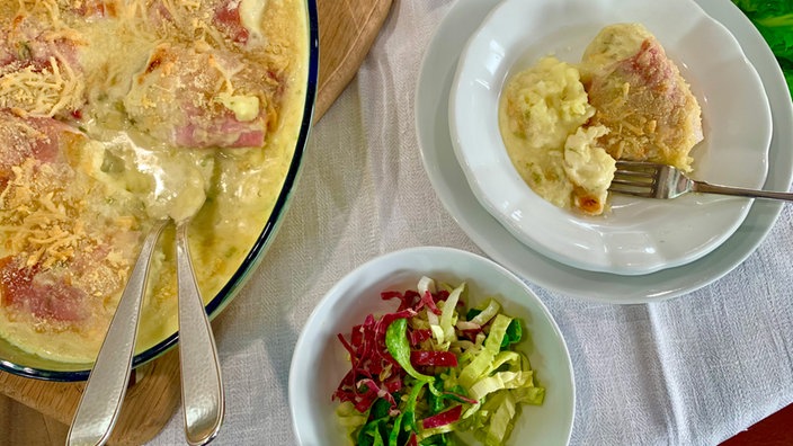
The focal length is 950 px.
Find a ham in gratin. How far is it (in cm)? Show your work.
Pixel: (640, 97)
Edge pixels: (602, 29), (685, 170)
Span in pixels = √((685 - 602)² + (170 - 29)²) = 164 px
Real span ≈ 11.4 cm
Depth = focal length × real span / span in pixels = 950 × 11.4 / 164 = 66.0 cm
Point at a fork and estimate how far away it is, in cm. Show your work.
Pixel: (674, 183)
Edge pixels: (615, 176), (791, 196)
Span in pixels = √((791 - 615)² + (196 - 176)²) = 177 px
Real span ≈ 12.4 cm
Depth = focal length × real span / span in pixels = 950 × 12.4 / 177 = 66.6 cm
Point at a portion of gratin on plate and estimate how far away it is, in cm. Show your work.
Pixel: (598, 116)
Edge pixels: (510, 157), (684, 80)
Span in pixels = √((684 - 510)² + (157 - 80)²) = 190 px
Real span ≈ 13.2 cm
Depth = focal length × real span / span in pixels = 950 × 13.2 / 190 = 66.0 cm
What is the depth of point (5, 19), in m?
0.64
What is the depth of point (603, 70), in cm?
67.4
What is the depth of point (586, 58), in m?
0.69
